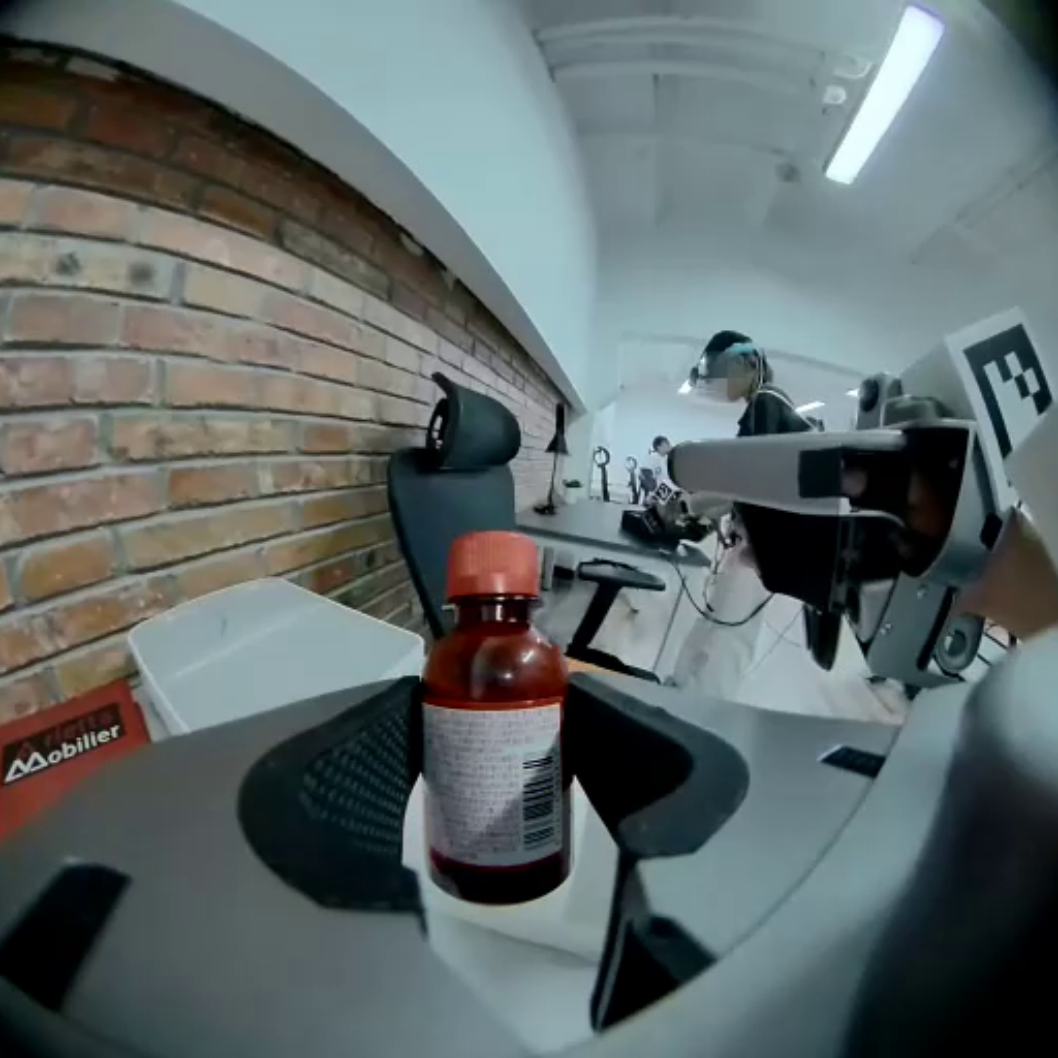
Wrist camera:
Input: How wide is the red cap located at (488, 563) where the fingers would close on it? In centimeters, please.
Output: About 1.8 cm
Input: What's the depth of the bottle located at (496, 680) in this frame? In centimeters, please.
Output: About 7.1 cm
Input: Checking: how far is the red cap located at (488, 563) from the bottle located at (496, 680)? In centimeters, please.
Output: About 3.2 cm
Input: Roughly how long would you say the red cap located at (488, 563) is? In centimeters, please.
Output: About 2.6 cm
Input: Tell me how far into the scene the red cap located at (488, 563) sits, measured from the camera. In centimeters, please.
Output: About 8.7 cm
